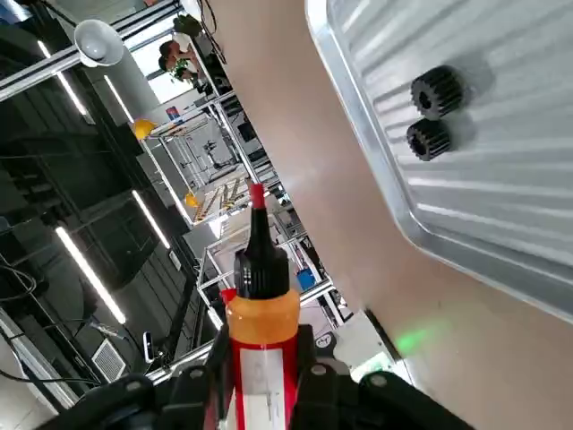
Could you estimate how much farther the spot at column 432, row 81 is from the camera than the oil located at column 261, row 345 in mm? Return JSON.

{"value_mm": 29}

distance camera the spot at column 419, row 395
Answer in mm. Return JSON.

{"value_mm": 94}

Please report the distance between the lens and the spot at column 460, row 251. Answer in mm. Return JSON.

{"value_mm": 215}

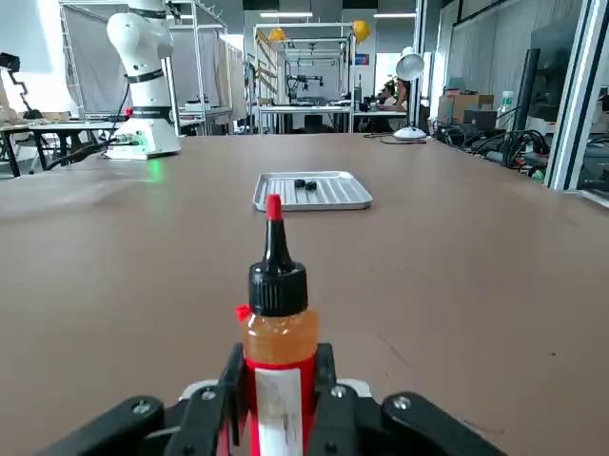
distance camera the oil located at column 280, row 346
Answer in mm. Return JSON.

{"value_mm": 124}

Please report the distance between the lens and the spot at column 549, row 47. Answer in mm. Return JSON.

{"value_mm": 1205}

